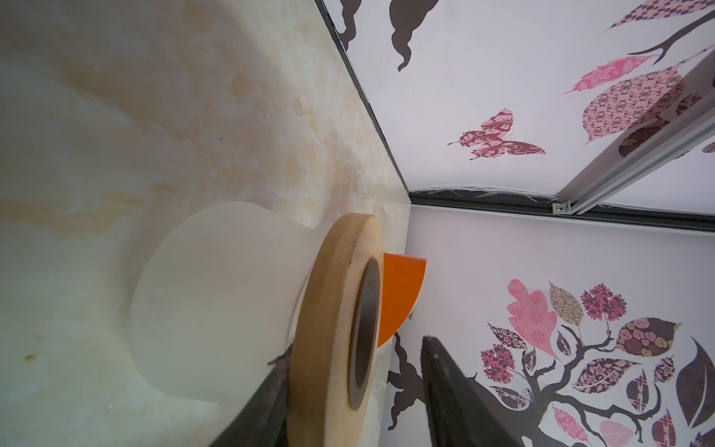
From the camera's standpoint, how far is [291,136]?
214 mm

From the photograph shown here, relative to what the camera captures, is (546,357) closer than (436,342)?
No

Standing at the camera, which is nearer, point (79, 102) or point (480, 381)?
point (79, 102)

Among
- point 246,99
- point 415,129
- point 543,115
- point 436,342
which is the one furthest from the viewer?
point 415,129

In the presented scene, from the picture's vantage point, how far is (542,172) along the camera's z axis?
582mm

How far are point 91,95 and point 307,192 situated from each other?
0.515 feet

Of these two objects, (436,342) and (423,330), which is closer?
(436,342)

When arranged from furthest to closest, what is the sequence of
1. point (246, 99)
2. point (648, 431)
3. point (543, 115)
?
1. point (648, 431)
2. point (543, 115)
3. point (246, 99)

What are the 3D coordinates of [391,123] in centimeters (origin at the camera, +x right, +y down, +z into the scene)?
(5.6, -15.9, 47.9)

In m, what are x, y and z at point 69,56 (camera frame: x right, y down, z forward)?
(-0.109, -0.054, 0.092)

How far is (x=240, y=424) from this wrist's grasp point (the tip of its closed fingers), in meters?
0.046

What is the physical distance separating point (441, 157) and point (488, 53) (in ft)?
0.943

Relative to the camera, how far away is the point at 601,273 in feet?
2.040

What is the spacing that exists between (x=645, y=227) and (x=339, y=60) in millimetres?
822

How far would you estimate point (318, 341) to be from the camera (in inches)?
2.78

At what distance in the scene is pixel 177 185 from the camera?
5.19 inches

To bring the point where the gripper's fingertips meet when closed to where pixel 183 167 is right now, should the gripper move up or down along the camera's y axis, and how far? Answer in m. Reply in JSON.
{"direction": "up", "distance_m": 0.073}

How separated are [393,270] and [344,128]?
173mm

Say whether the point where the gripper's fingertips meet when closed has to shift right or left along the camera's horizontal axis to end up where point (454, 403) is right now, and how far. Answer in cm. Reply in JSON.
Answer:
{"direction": "right", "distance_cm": 2.4}

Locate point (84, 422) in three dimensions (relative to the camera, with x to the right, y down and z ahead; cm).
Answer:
(-11.8, 8.3, 10.6)

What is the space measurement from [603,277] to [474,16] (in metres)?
0.683

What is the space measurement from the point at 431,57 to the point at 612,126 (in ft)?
1.054

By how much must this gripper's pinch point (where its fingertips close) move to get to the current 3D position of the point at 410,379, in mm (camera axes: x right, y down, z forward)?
(137, 393, 615)

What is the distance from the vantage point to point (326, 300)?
0.244 ft

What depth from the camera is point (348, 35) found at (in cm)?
30.6

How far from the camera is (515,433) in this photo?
23.84 inches

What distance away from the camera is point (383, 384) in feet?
2.088
